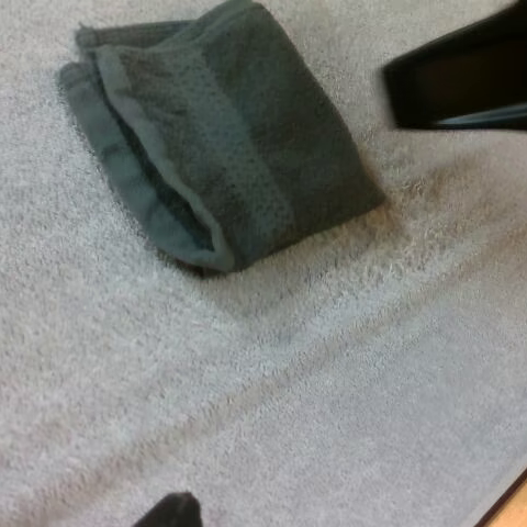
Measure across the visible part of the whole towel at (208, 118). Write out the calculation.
Physical span ≈ 14.0 cm
Opposite edges: (156, 24), (279, 248)
Span in the image = √((279 - 156)² + (248 - 24)²) = 256 px
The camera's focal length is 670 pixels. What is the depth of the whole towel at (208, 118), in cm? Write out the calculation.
Distance = focal length × physical span / span in the image = 670 × 14.0 / 256 = 36.6 cm
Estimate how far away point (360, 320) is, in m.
0.39
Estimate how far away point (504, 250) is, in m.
0.48
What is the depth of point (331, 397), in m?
0.36
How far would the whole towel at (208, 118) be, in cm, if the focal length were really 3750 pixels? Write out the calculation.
Distance = focal length × physical span / span in the image = 3750 × 14.0 / 256 = 205.1 cm
